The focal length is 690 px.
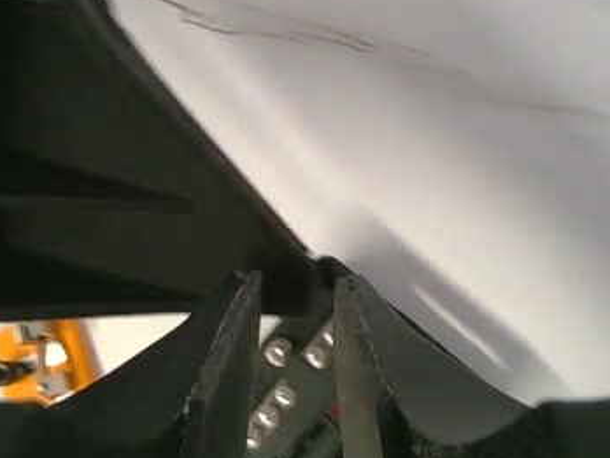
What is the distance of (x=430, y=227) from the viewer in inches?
11.19

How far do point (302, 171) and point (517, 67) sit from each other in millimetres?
101

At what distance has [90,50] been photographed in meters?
0.13

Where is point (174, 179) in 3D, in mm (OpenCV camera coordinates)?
(-27, -10, 142)

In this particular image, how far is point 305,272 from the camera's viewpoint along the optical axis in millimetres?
153

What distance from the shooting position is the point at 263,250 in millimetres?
149

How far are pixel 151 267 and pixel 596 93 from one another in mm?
210

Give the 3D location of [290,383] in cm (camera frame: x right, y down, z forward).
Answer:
(-0.6, 5.8, 26.1)

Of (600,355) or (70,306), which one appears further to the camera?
(600,355)

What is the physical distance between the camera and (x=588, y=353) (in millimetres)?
264

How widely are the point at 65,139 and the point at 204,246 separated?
3.5 centimetres

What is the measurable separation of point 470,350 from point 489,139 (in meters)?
0.09

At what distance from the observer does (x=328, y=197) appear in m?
0.30

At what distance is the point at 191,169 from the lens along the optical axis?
14.2cm

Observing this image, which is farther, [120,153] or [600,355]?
[600,355]

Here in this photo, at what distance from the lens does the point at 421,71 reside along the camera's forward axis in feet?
0.97

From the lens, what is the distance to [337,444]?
0.25 metres

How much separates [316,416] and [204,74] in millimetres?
162

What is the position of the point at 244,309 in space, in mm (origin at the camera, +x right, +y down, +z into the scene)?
(-11, 14, 123)

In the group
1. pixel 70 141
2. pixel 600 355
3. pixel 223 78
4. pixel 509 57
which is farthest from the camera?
pixel 223 78

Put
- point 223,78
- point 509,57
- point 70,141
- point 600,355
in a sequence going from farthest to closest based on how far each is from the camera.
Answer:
point 223,78 → point 509,57 → point 600,355 → point 70,141

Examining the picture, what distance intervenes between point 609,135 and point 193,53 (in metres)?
0.19
